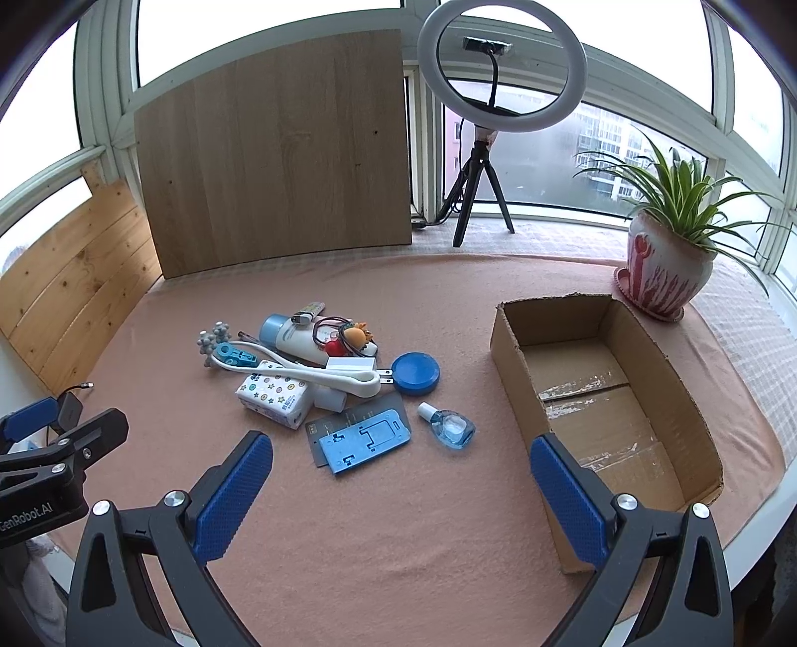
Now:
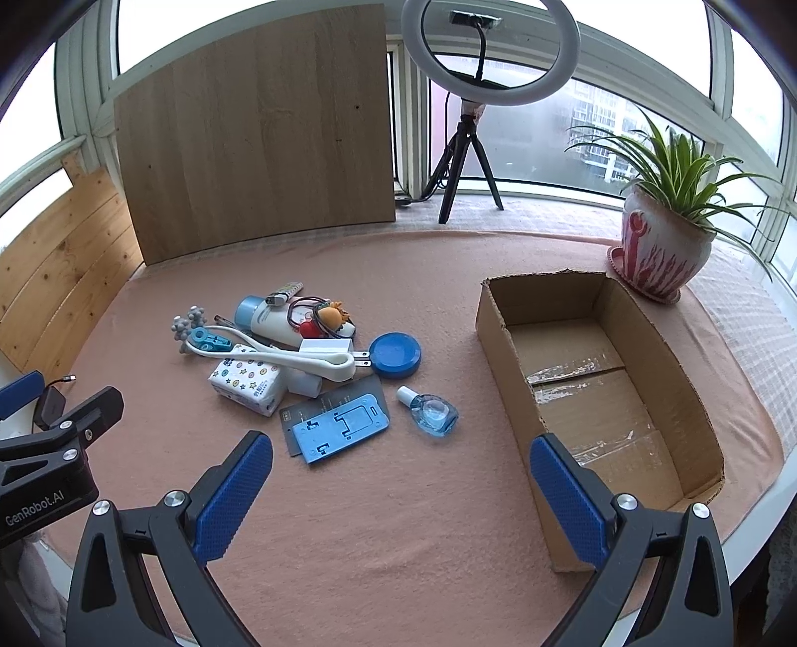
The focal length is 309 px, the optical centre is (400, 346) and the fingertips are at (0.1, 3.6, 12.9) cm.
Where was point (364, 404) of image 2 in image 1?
[387, 419]
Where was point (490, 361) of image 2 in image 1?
[503, 380]
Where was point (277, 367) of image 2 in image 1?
[304, 383]
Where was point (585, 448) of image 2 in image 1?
[591, 459]
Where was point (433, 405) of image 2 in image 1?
[451, 420]
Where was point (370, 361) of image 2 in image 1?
[392, 379]
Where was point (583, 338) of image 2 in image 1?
[590, 357]
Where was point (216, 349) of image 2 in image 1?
[241, 364]
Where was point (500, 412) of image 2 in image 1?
[513, 427]
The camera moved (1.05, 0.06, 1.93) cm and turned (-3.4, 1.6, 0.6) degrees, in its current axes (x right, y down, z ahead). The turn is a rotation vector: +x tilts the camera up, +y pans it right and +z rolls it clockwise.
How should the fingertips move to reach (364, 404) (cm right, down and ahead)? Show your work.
Match in image 1: (387, 419)
Lens distortion: small
With the camera's turn undone = (387, 419) rotated by (3.4, -1.6, -0.6) degrees = (379, 400)
Disparity in x = 379 - 364 = 15 px
Pixels from centre = 379 - 400 = -21 px
Depth = (focal length * move right - pixels from centre * move ahead) / disparity = (309 * 1.05 - (-21) * 1.93) / 15 = (324.45 - (-40.53)) / 15 = 364.98 / 15 = 24.3 cm
Right of the camera ~ -2.9 cm
Down from the camera ~ 4.7 cm
Offset = (right, down, depth) - fingertips = (-2.9, 4.7, 24.3) - (0.1, 3.6, 12.9) = (-3.0, 1.1, 11.4) cm
Would closing now pinch that exact spot? no
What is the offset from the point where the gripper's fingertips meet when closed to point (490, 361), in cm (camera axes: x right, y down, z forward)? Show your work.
Match in image 1: (503, 380)
Lens distortion: small
With the camera's turn undone = (503, 380) rotated by (3.4, -1.6, -0.6) degrees = (493, 360)
Disparity in x = 493 - 490 = 3 px, too small to triangulate
Depth ~ 27.3 cm
Right of the camera ~ 8.2 cm
Down from the camera ~ 1.4 cm
Offset = (right, down, depth) - fingertips = (8.2, 1.4, 27.3) - (0.1, 3.6, 12.9) = (8.1, -2.2, 14.4) cm
Would closing now pinch that exact spot? no
